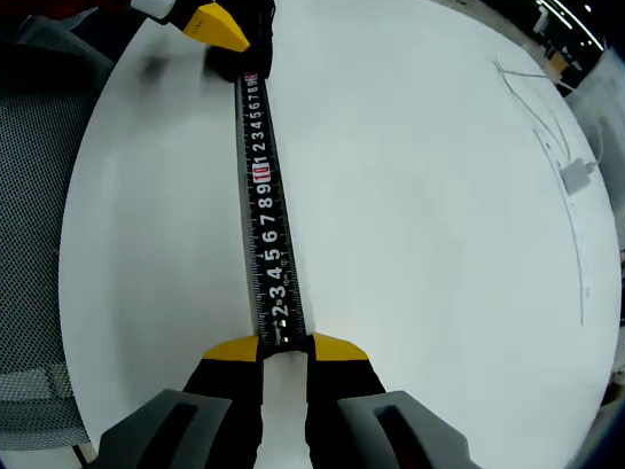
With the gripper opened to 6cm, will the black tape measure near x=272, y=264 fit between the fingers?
Yes

